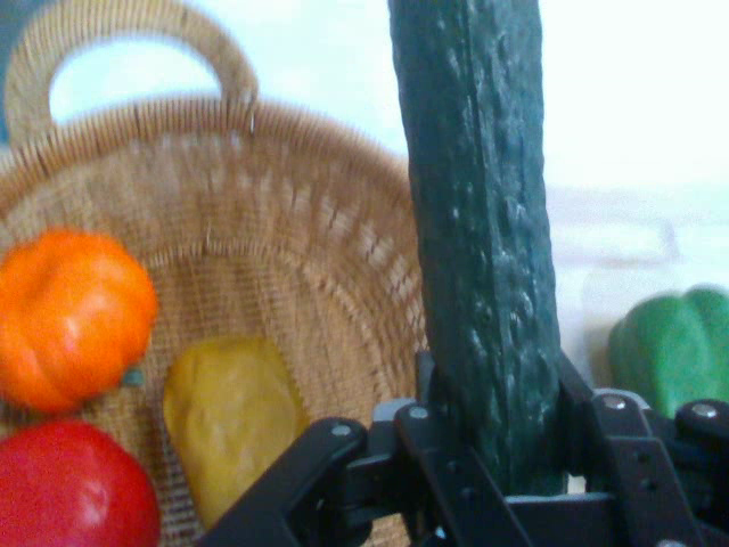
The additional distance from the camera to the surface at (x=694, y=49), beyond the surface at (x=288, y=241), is 77 millimetres.
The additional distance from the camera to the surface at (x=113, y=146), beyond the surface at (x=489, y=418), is 200 millimetres.
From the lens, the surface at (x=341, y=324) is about 355 millimetres away.
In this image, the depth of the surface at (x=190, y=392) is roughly 289 millimetres.
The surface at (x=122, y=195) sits 350 millimetres from the camera.
